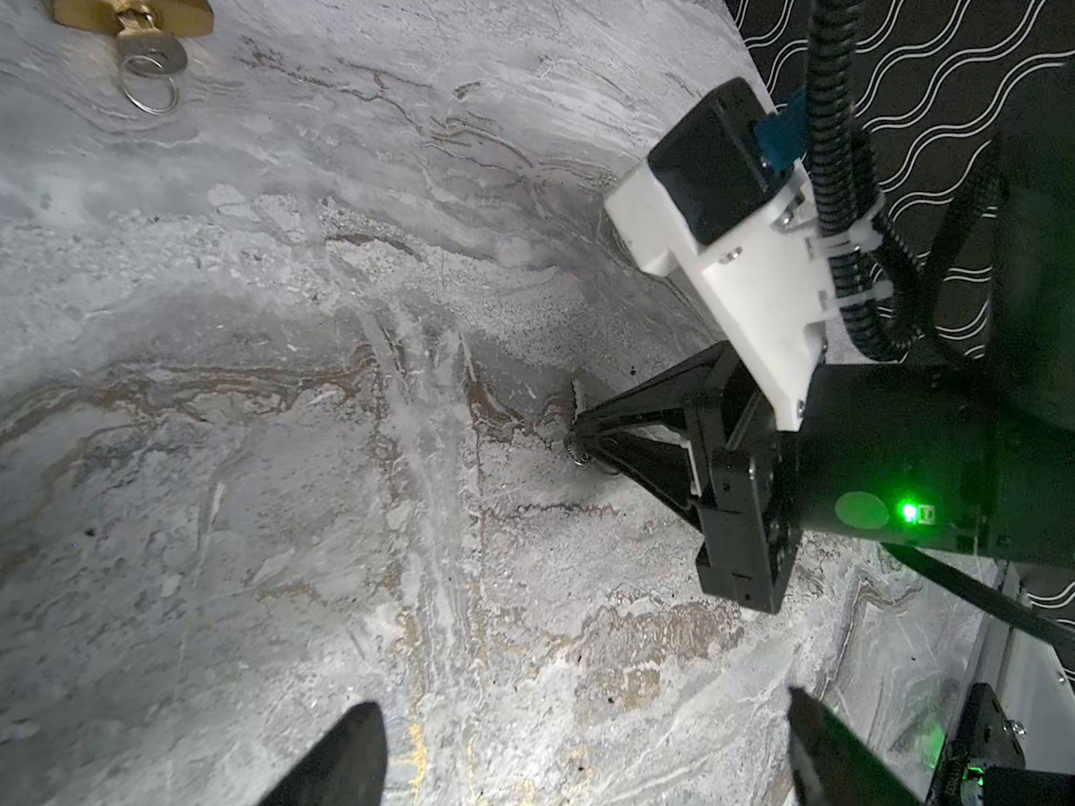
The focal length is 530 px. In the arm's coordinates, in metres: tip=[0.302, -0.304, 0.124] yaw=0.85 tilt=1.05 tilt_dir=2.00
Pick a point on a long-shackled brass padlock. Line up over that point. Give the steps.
Long-shackled brass padlock: at (149, 16)
Going straight down, the gripper lands at: (387, 720)
Error right in the image ≈ -0.125 m
Error up in the image ≈ 0.214 m
Image right, in the arm's axes = (cos(yaw), sin(yaw)) = (cos(0.85), sin(0.85)) = (0.660, 0.751)
Image up, in the arm's axes = (-sin(yaw), cos(yaw)) = (-0.751, 0.660)
Move = error right × image right + error up × image up = -0.125 × (0.660, 0.751) + 0.214 × (-0.751, 0.660) = (-0.243, 0.047) m
Target = tip + move = (0.302, -0.304) + (-0.243, 0.047) = (0.059, -0.257) m
Length of the move = √((-0.243)² + 0.047²) = 0.248 m
Lined up before the move (within 0.02 m)? 0.248 ≥ 0.02, so no
